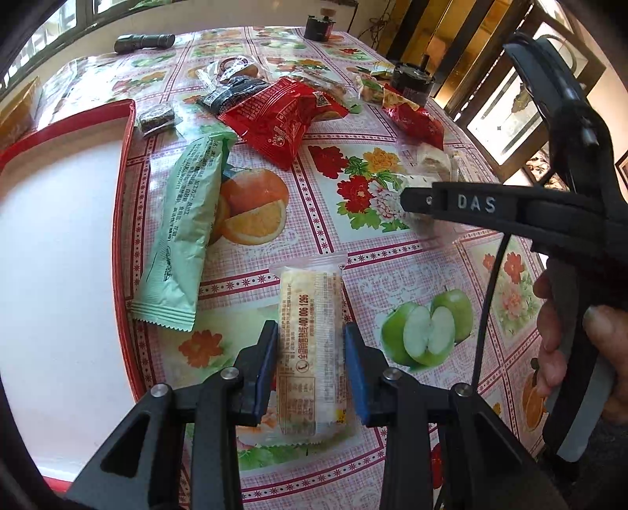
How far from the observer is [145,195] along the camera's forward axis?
0.14m

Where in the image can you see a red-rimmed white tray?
(51, 235)

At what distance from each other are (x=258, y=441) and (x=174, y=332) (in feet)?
0.24

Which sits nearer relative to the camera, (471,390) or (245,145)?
(471,390)

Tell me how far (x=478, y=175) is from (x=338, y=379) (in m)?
0.25

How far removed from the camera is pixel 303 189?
6.59 inches

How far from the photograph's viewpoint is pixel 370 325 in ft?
0.46

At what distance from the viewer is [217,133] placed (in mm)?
136

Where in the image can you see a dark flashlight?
[145, 40]

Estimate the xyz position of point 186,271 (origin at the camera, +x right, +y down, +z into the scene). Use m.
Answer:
(-0.061, 0.003, 0.108)

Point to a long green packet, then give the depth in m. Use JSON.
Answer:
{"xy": [184, 232], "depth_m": 0.112}

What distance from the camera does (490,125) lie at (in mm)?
1502

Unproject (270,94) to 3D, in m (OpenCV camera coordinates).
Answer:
(-0.031, -0.129, 0.148)

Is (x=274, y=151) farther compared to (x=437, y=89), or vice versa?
(x=437, y=89)

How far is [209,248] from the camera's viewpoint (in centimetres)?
13.7

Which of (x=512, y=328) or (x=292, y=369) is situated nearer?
(x=292, y=369)

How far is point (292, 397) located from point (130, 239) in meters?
0.14

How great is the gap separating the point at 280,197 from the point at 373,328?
0.10 metres

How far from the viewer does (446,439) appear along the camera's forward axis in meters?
0.05

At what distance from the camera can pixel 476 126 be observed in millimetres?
1648
